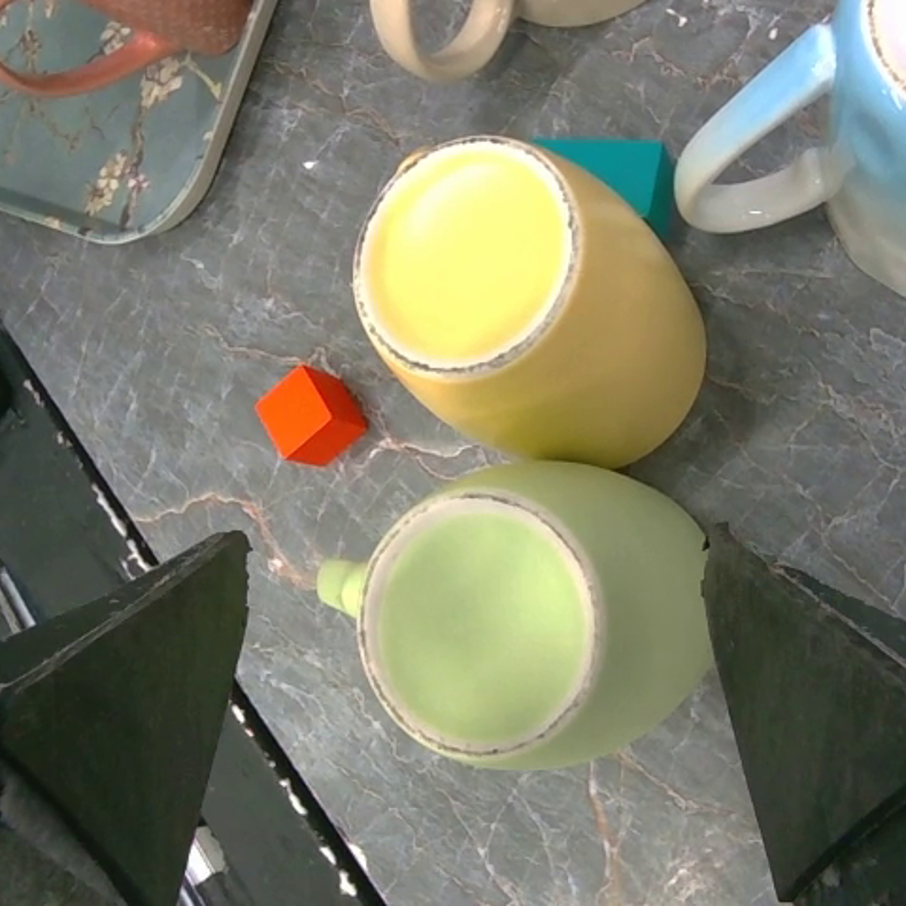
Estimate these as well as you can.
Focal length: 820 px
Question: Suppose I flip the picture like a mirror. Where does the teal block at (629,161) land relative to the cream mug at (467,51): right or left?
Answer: left

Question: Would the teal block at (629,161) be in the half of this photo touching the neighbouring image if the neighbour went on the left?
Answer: no

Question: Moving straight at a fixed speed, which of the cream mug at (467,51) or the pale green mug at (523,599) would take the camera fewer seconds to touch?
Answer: the pale green mug

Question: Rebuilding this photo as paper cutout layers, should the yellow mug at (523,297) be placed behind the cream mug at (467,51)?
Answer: no

